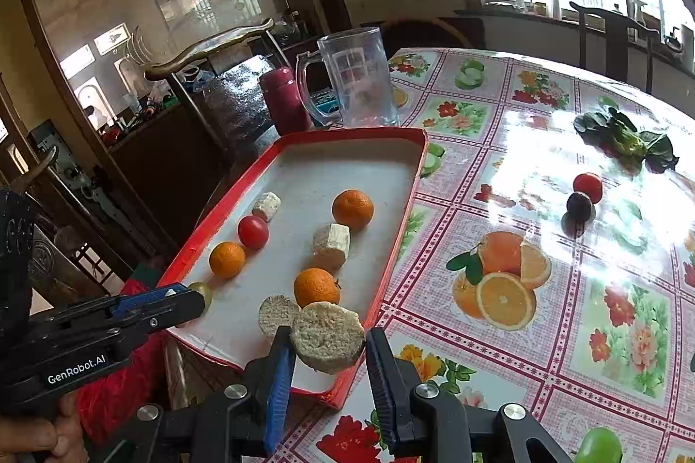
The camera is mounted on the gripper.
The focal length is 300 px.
(1) Could you tell me the width of the red tomato located at (x=252, y=229) in cm?
Solution: I'd estimate 3.1 cm.
(2) Find the real distance, not the image one, between the dark fruit located at (x=580, y=205) and the red tomato located at (x=252, y=229). Answer in cm.
Solution: 30.3 cm or so.
